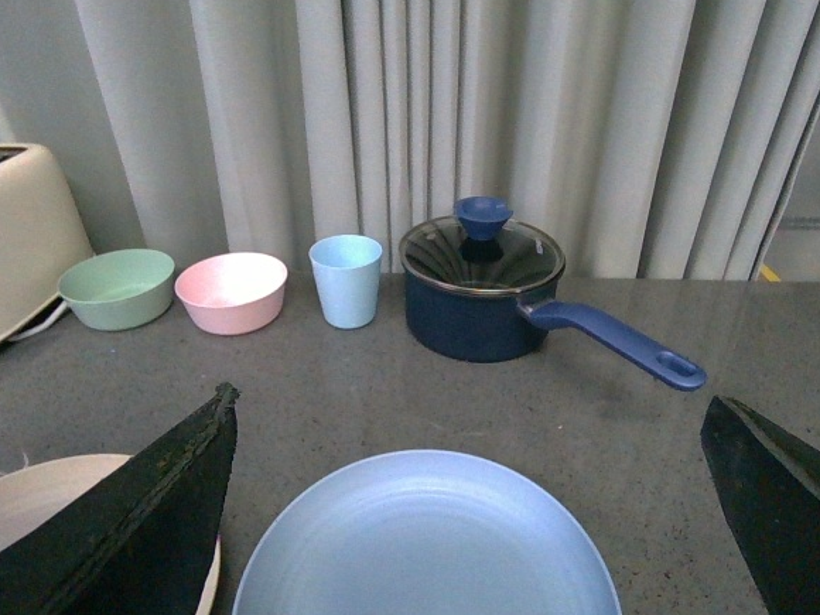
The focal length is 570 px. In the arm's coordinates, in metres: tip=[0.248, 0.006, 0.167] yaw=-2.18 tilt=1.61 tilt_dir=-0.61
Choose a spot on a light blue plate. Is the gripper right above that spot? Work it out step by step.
Light blue plate: at (424, 540)
Where the gripper would land: below the image
Offset right in the image ≈ -0.013 m
Offset up in the image ≈ 0.181 m
Image right, in the arm's axes = (cos(yaw), sin(yaw)) = (cos(-2.18), sin(-2.18)) = (-0.572, -0.820)
Image up, in the arm's axes = (-sin(yaw), cos(yaw)) = (0.820, -0.572)
Move = offset right × image right + offset up × image up = -0.013 × (-0.572, -0.820) + 0.181 × (0.820, -0.572) = (0.156, -0.093) m
Target = tip + move = (0.248, 0.006) + (0.156, -0.093) = (0.404, -0.087) m
Length of the move = √(0.156² + (-0.093)²) = 0.182 m
Lined up (within 0.02 m)? 0.182 ≥ 0.02, so no
